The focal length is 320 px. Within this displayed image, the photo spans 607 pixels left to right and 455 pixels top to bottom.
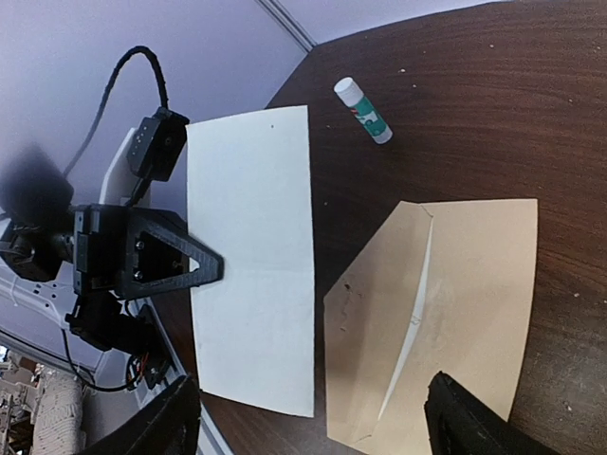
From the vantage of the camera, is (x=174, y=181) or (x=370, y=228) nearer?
(x=370, y=228)

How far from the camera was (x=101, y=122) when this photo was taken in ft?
1.776

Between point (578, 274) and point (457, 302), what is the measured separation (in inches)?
3.72

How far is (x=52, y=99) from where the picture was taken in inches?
18.26

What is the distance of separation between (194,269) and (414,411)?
0.182 m

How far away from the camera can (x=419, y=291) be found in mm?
244

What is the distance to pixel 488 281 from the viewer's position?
21.1cm

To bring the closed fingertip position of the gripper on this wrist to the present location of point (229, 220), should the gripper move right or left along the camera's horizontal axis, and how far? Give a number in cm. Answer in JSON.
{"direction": "left", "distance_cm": 4.9}

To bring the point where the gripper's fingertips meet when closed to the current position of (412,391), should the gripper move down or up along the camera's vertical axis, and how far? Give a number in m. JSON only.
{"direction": "down", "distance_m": 0.066}

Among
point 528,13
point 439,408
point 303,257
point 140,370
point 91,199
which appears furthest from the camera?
point 91,199

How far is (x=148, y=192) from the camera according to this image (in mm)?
235

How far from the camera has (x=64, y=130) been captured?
49.6cm

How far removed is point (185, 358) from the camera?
0.405 meters

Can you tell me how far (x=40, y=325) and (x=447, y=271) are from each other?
2.598ft

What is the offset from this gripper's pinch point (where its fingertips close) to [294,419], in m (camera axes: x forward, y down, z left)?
(0.161, 0.120, 0.014)

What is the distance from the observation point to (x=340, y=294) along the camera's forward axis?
11.66 inches

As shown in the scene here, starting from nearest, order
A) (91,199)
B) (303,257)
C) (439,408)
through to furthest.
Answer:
1. (439,408)
2. (303,257)
3. (91,199)

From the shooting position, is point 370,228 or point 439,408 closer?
point 439,408

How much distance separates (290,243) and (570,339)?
192mm

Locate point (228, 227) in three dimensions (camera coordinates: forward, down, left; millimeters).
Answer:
(191, 1, 48)

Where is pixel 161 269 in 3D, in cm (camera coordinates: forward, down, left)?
(22.3, 3.3, 10.9)

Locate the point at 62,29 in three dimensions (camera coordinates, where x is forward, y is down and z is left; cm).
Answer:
(43.3, -39.6, 49.7)

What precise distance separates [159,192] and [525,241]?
0.649 metres

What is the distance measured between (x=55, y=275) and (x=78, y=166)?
0.386 metres

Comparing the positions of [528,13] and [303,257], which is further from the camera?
[528,13]

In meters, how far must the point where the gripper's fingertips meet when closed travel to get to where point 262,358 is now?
0.096

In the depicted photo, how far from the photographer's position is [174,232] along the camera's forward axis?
19.6cm
